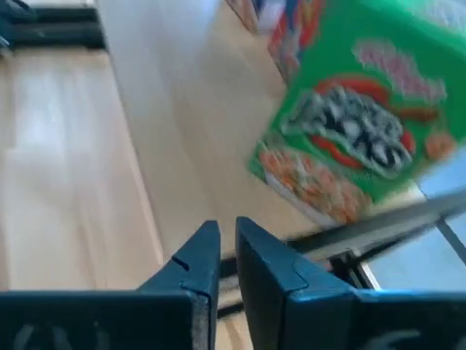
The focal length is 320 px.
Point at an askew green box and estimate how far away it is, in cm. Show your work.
Position in the image: (395, 93)
Edges: (302, 68), (462, 143)
Apparent span = sqrt((462 - 302)^2 + (143 - 68)^2) = 177 px
Real span: about 7.4 cm
Depth = focal length * real span / apparent span = 320 * 7.4 / 177 = 13.4 cm
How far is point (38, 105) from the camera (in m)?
0.395
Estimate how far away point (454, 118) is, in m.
0.123
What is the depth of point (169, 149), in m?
0.213
